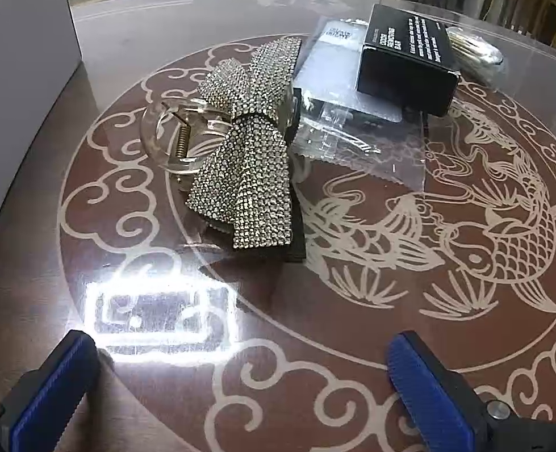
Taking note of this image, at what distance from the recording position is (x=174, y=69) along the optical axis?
213mm

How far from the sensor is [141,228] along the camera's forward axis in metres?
0.132

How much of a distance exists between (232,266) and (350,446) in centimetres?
7.4

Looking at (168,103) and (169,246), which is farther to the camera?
(168,103)

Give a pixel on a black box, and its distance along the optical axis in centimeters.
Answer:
(410, 61), 15.8 centimeters

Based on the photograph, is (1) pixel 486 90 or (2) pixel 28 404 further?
(1) pixel 486 90

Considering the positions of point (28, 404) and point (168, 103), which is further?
point (168, 103)

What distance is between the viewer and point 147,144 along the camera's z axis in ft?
0.533

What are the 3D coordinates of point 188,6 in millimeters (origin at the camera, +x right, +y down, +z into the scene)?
(-87, -231, 308)

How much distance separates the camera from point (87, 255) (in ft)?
0.399

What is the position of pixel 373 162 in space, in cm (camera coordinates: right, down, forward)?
(4.5, -3.0, 16.1)

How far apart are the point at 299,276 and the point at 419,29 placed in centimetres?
18.0

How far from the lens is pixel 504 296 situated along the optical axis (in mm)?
125

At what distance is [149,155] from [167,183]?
22 millimetres

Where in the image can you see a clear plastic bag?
(362, 114)

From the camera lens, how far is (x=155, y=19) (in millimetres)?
284

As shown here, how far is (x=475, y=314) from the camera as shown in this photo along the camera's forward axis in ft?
0.390

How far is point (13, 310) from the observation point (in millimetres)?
103
